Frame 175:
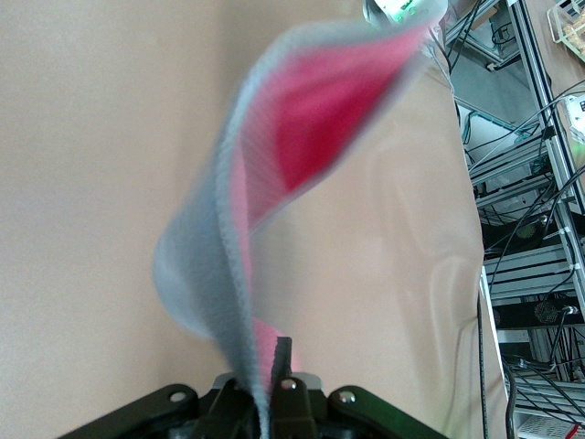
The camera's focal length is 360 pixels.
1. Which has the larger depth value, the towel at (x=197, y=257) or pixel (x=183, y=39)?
pixel (x=183, y=39)
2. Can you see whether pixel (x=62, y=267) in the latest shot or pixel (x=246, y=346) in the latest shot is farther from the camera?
pixel (x=62, y=267) in the latest shot
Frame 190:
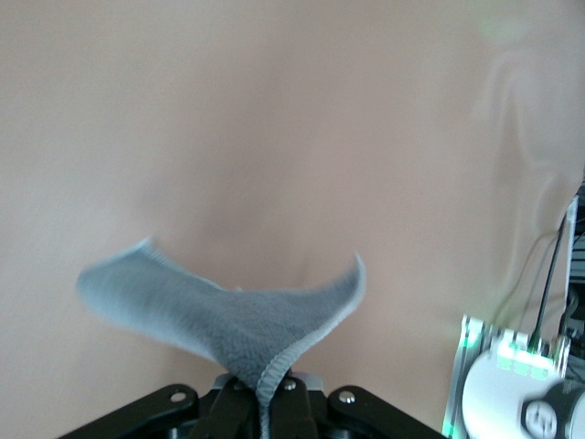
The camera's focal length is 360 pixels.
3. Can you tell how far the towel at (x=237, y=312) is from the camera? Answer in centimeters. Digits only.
17.7
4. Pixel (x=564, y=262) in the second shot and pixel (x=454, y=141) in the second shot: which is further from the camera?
pixel (x=564, y=262) in the second shot
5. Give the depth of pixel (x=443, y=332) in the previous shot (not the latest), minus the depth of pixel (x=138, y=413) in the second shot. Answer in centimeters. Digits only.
49.6
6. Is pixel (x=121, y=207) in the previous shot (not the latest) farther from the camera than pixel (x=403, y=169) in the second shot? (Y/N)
N
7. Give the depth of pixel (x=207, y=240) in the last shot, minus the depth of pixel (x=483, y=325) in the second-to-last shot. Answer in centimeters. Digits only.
-25.2
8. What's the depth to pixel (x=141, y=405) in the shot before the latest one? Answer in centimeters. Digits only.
10.5
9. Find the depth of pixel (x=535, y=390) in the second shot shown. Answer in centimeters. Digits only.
47.4
